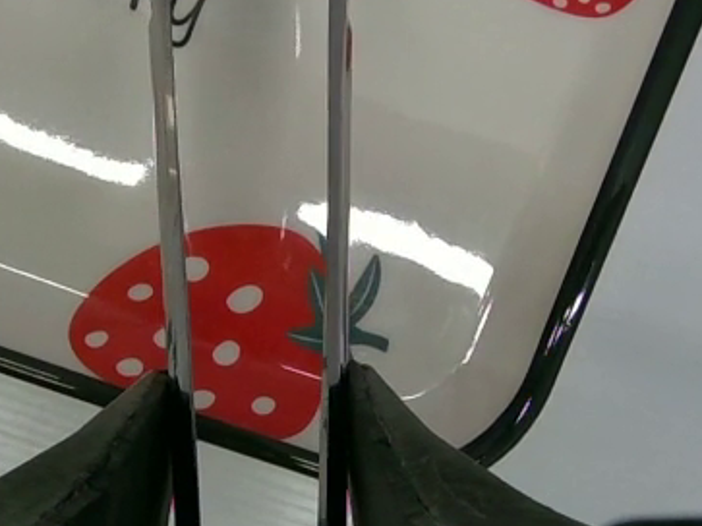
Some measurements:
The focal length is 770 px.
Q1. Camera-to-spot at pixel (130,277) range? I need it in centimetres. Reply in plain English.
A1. Looks like 20.3 centimeters.

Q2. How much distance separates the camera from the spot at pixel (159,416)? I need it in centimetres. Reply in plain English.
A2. The spot at pixel (159,416) sits about 12.0 centimeters away.

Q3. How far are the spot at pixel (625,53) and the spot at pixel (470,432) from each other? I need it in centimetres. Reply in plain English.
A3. About 11.4 centimeters.

